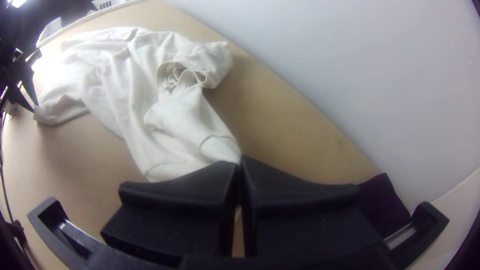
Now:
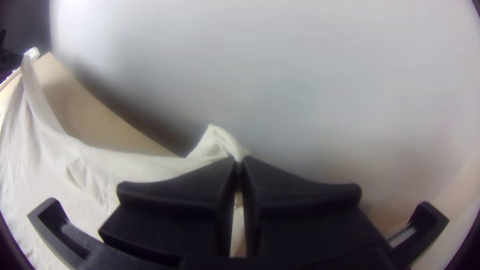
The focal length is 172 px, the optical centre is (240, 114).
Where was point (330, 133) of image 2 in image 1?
[372, 108]
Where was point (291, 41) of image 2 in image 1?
[365, 54]
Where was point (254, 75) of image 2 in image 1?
[343, 65]
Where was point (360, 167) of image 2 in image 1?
[384, 137]
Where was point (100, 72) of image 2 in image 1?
[221, 30]
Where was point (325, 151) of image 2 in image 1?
[367, 119]
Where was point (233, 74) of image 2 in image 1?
[333, 61]
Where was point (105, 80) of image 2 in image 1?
[226, 37]
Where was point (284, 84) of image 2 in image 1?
[356, 74]
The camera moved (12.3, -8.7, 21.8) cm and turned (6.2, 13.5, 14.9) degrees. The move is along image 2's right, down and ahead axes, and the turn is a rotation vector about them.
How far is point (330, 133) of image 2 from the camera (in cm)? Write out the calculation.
Match in image 1: (372, 108)
Lens distortion: too large to triangulate
Depth ≈ 24.6 cm
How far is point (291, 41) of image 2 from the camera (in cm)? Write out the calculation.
Match in image 1: (365, 54)
Lens distortion: too large to triangulate
Depth ≈ 19.5 cm
